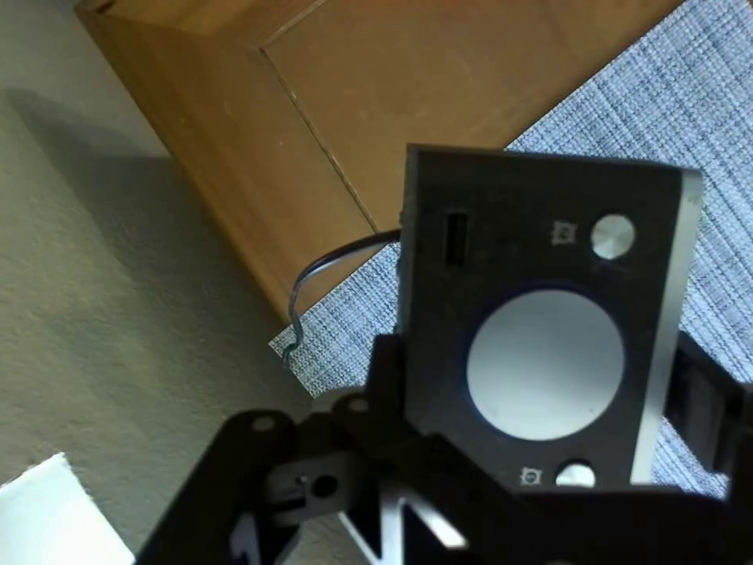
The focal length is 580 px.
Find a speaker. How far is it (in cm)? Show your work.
Location: (550, 238)
Opposite edges: (398, 311), (677, 333)
Apparent size = sqrt((677 - 398)^2 + (333 - 311)^2) = 280 px
Physical size: about 6.8 cm
Depth = focal length * physical size / apparent size = 580 * 6.8 / 280 = 14.1 cm
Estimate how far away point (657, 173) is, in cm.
13.1
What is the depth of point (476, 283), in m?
0.136
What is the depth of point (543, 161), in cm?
13.0
